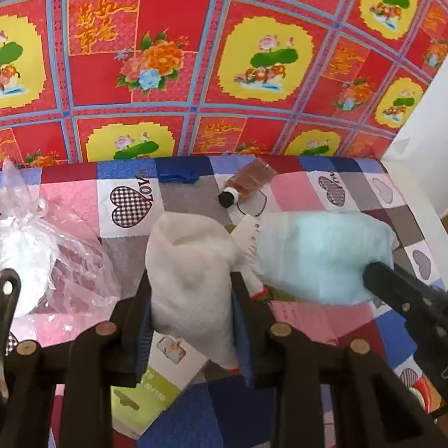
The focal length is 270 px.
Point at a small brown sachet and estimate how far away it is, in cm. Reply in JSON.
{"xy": [250, 178], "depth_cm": 34.4}
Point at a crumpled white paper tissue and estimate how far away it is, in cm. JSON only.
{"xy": [188, 260], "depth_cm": 10.1}
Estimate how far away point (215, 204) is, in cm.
31.8
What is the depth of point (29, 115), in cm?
24.8
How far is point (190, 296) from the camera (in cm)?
9.4
